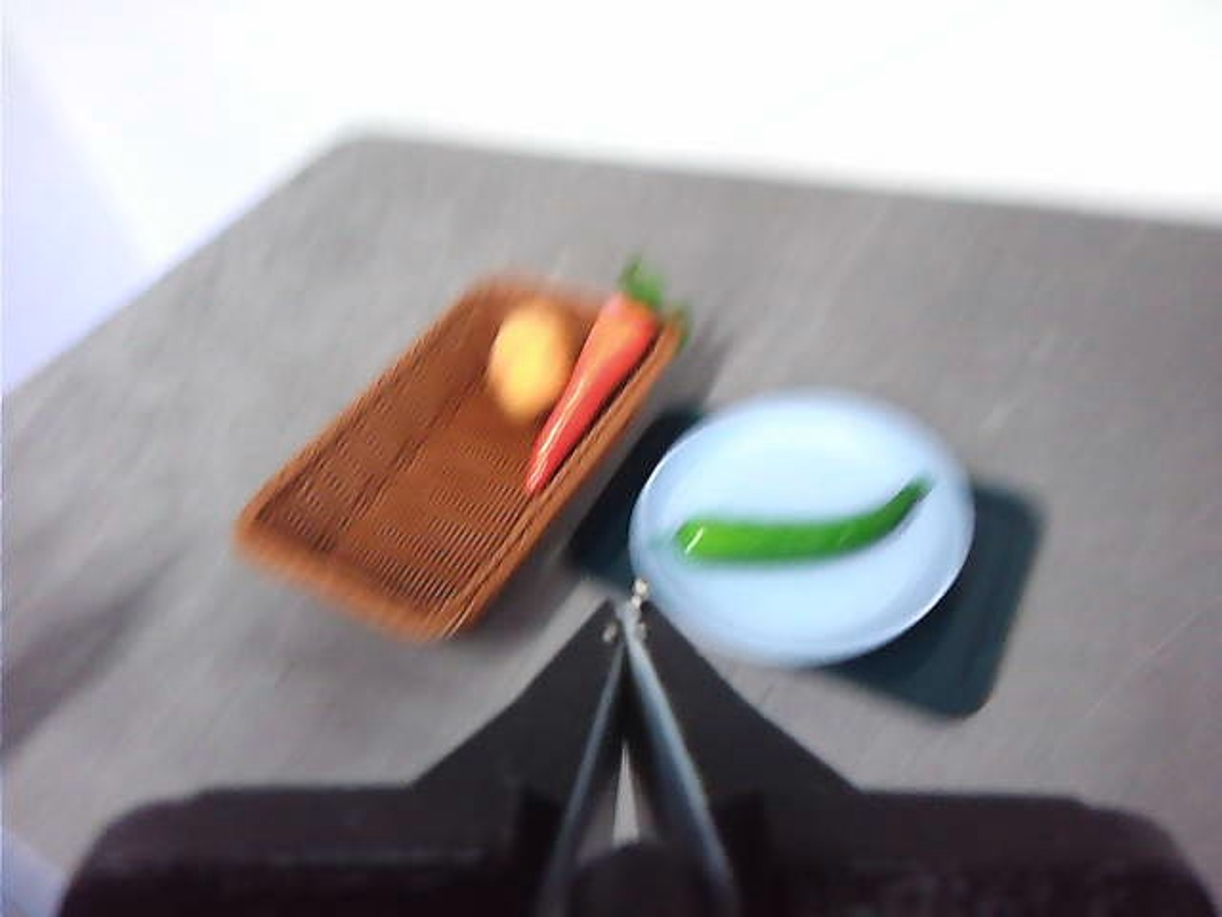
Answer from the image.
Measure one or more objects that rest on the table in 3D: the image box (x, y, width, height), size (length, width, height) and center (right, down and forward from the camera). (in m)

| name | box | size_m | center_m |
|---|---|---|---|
| brown wicker basket | [235, 279, 445, 361] | [0.279, 0.186, 0.067] | [-0.085, 0.002, 0.591] |

